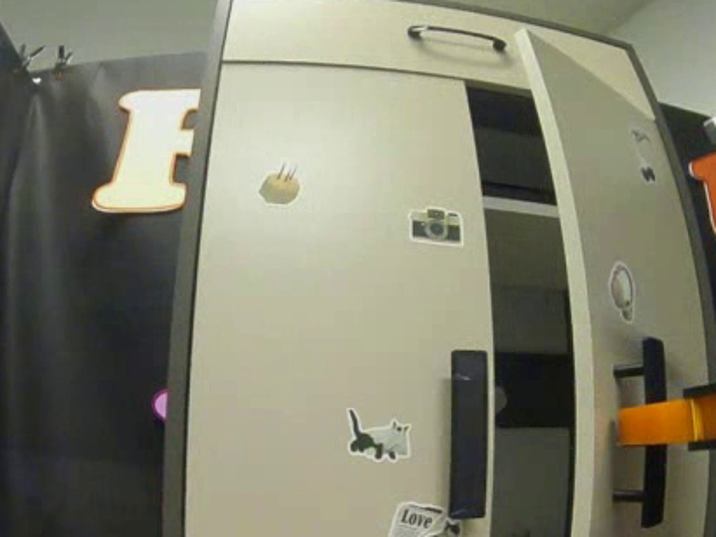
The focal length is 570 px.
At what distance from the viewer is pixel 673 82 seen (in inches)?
71.00

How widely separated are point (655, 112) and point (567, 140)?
0.312 meters

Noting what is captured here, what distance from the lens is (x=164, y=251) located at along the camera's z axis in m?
0.904

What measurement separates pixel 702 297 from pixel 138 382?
80.8 cm

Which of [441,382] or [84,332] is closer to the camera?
[441,382]

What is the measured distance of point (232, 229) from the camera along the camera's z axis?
465 mm

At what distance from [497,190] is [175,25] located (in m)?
1.830

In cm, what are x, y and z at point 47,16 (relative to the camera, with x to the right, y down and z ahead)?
(-120.6, -127.7, 185.2)

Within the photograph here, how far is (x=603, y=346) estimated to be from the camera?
36.2 centimetres

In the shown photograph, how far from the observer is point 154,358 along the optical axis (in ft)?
2.767

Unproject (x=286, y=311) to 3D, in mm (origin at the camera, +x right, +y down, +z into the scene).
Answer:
(-57, 39, 446)

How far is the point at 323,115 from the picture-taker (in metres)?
0.528

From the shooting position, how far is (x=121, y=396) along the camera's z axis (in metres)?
0.813

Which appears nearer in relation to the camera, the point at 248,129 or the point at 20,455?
the point at 248,129

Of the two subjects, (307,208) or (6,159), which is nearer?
(307,208)

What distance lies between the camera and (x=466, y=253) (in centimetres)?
49.4

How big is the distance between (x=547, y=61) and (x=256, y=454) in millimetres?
462

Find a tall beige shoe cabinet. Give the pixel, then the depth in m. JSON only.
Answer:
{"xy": [328, 33], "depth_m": 0.579}
